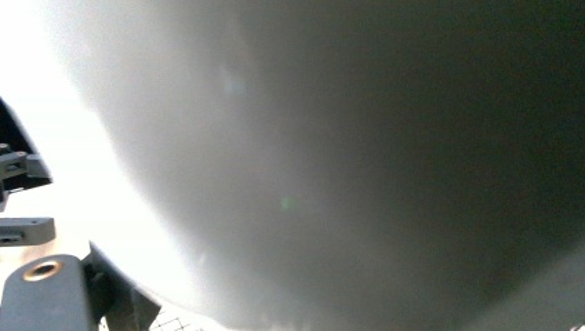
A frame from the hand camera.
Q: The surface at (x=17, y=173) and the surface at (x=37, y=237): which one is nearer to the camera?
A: The surface at (x=37, y=237).
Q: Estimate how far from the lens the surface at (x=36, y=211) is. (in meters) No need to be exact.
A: 0.34 m.
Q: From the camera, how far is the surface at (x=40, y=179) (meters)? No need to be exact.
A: 0.32 m.
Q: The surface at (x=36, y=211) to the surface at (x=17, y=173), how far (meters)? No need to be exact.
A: 0.06 m.
